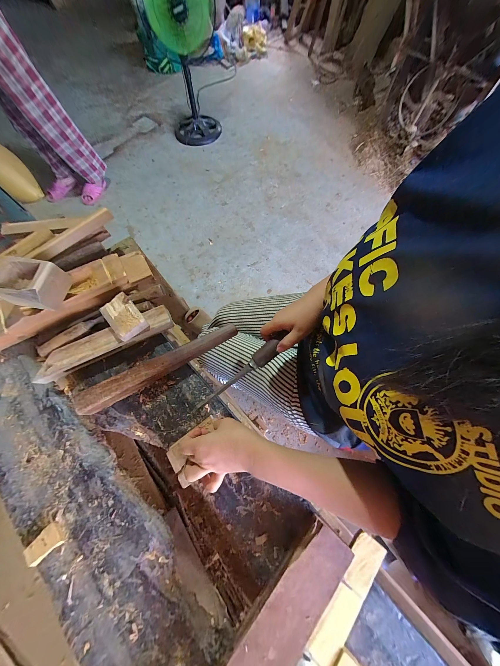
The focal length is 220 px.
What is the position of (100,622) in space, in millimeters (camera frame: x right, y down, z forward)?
(-232, 447, 334)

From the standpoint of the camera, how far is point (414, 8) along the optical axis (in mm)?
1238

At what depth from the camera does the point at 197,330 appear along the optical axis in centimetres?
112.8

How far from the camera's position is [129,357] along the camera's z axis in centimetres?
50.7

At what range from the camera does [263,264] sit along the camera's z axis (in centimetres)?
140.8

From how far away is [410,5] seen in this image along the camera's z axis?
122.3 cm

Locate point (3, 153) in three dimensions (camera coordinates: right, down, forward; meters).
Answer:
(-1.481, -1.082, 1.299)

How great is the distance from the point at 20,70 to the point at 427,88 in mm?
2339

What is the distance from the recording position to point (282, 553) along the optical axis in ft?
1.190

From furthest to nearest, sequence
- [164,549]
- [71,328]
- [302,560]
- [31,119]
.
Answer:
[31,119] > [71,328] > [164,549] > [302,560]

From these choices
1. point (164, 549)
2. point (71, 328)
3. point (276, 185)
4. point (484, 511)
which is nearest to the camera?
point (484, 511)

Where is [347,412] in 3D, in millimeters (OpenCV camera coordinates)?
(106, 86, 233)

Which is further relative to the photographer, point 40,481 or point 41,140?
point 41,140

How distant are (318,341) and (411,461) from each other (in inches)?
9.33

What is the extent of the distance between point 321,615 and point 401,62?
2684 mm

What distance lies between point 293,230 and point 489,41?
4.566 feet

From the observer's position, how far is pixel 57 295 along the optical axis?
0.455 metres

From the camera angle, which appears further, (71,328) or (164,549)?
(71,328)

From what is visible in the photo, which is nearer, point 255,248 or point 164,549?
point 164,549

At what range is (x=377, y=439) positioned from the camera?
0.205 metres

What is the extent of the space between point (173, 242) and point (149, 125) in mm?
1164

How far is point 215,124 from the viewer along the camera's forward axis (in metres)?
1.933

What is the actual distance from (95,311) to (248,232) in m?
1.247
